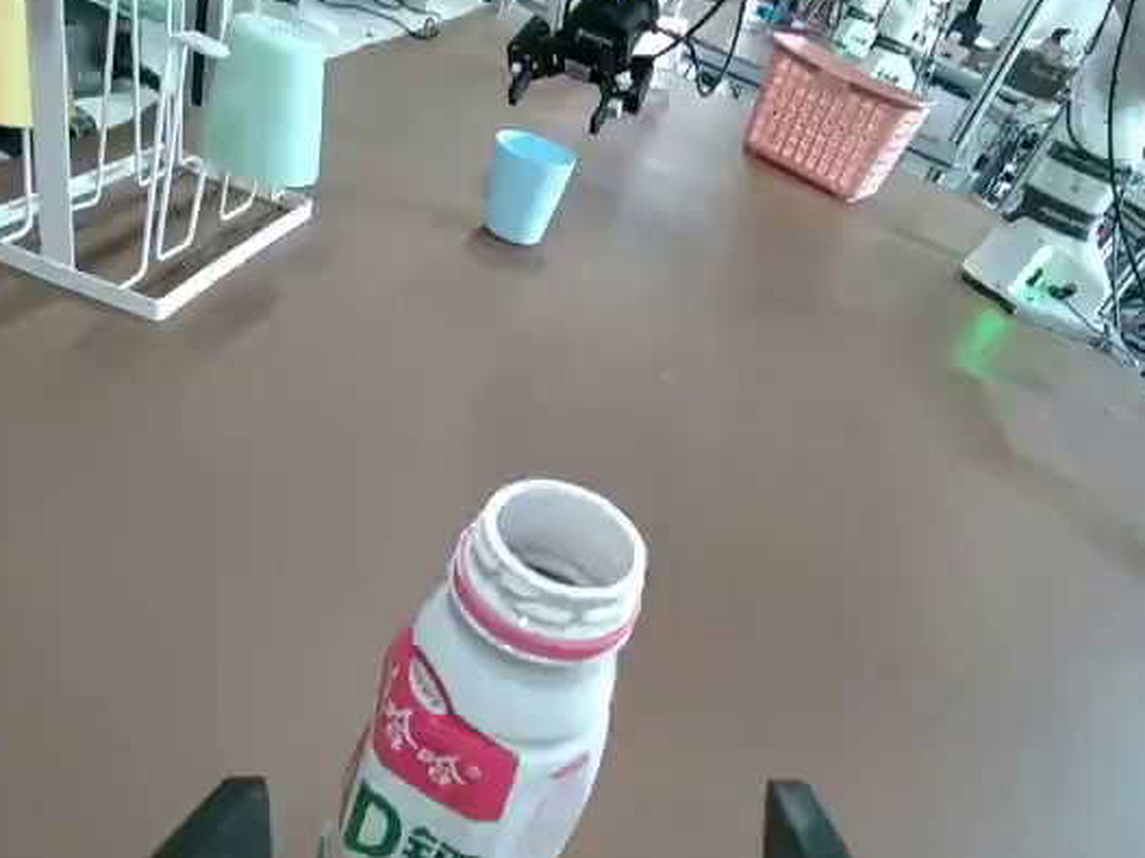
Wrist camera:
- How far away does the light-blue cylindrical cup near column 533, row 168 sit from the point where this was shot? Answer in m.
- ~0.731 meters.
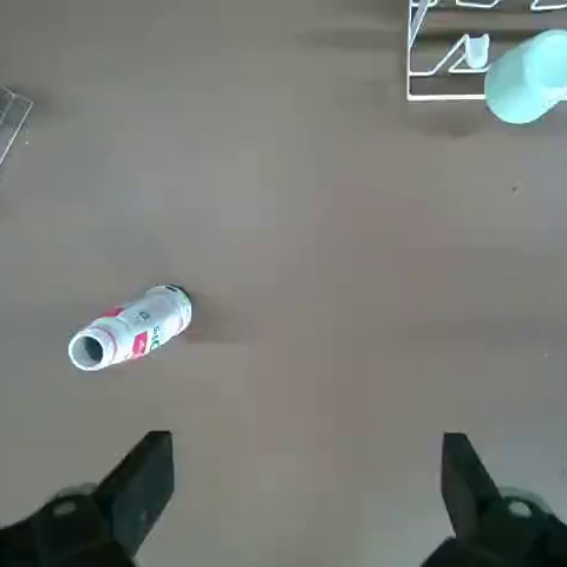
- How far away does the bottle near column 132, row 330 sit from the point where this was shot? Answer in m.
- ~0.452 meters.
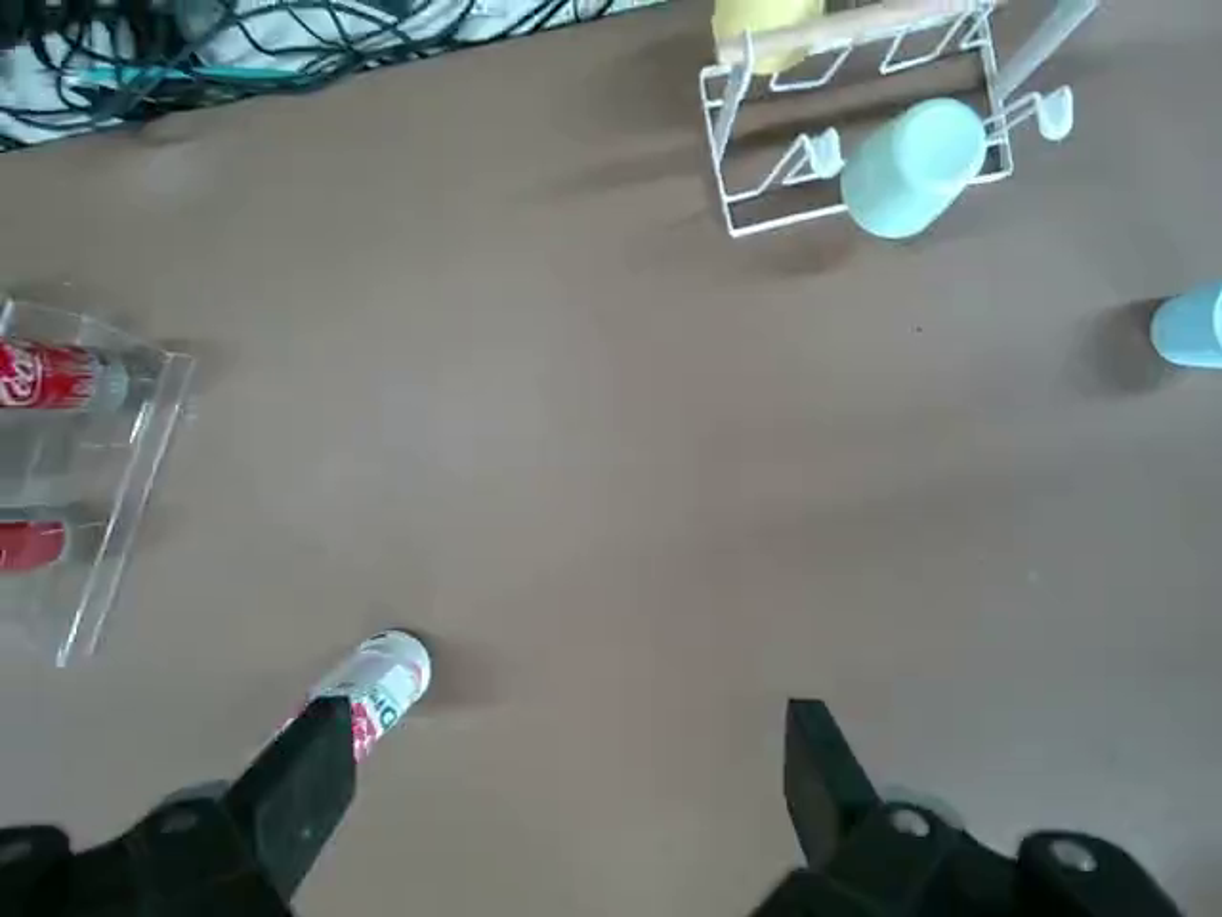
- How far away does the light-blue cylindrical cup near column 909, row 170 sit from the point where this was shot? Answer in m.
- ~0.445 meters.
